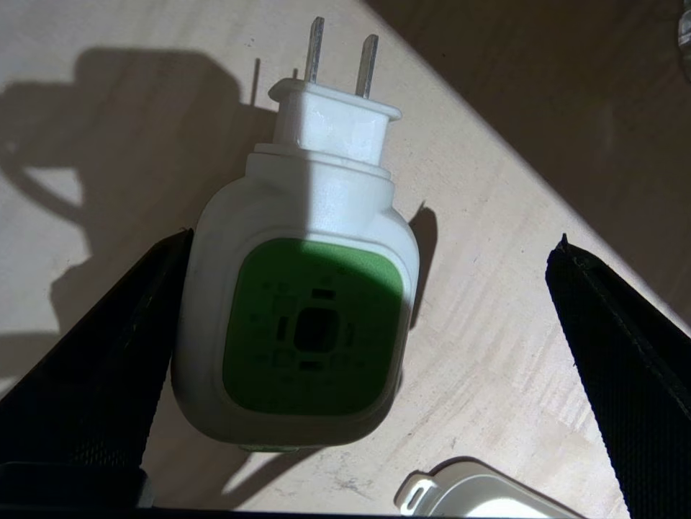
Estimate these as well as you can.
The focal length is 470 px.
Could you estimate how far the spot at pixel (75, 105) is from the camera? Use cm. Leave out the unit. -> 15.1
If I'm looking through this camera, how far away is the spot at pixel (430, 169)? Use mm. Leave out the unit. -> 198
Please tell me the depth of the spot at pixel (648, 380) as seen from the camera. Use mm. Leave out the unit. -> 87
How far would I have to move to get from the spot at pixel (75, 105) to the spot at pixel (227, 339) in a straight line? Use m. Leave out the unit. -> 0.109
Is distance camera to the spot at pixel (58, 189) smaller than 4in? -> No
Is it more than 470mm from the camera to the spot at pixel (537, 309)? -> No
